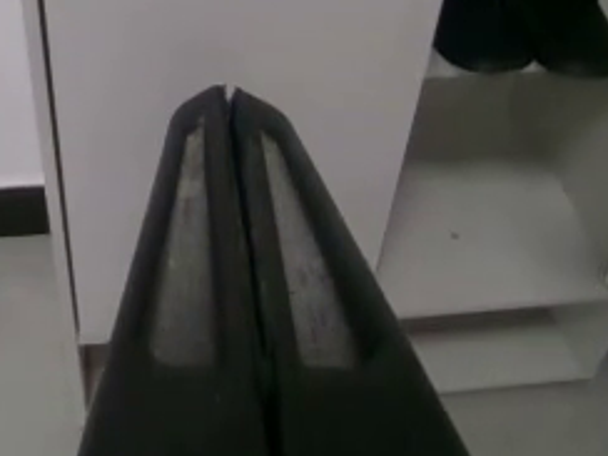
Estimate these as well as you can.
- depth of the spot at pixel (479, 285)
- 0.877 m
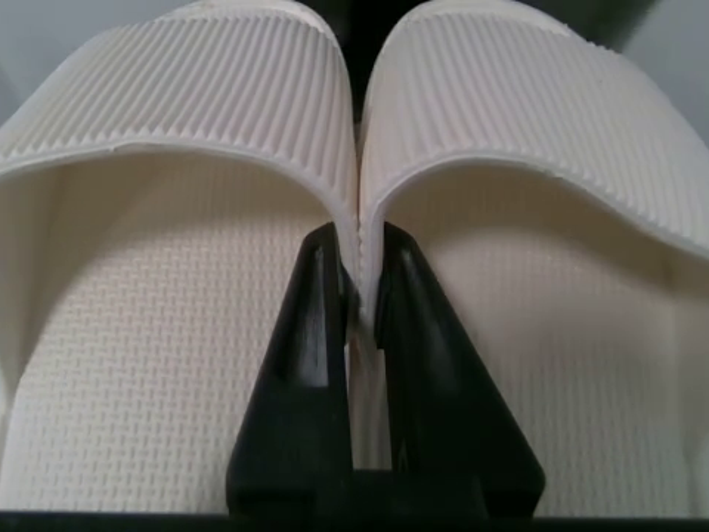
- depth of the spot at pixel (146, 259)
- 0.142 m
